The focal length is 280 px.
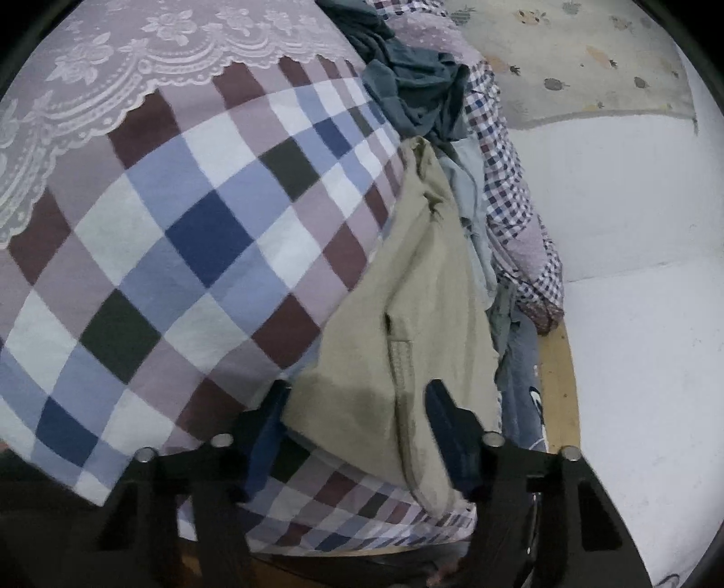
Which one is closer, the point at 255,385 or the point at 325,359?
the point at 255,385

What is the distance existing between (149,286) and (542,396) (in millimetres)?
1481

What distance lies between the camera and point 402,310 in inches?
5.96

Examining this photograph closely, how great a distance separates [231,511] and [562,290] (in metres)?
1.52

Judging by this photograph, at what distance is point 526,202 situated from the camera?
882 millimetres

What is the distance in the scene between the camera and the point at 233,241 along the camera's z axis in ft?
0.27

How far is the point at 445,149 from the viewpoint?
0.40 m

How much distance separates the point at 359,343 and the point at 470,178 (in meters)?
0.41

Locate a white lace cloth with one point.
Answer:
(113, 59)

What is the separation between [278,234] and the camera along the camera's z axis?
9.8cm

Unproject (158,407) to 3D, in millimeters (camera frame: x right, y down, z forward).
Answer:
(-62, 29, 67)

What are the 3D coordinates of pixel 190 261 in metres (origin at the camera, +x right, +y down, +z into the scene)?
(-0.049, -0.015, 0.071)

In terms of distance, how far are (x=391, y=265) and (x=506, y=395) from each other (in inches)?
38.86

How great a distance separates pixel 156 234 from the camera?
0.06 m

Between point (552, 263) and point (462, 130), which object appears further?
point (552, 263)

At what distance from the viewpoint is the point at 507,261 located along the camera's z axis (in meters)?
1.00

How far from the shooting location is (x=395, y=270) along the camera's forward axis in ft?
0.54

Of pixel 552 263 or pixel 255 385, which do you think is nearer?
pixel 255 385
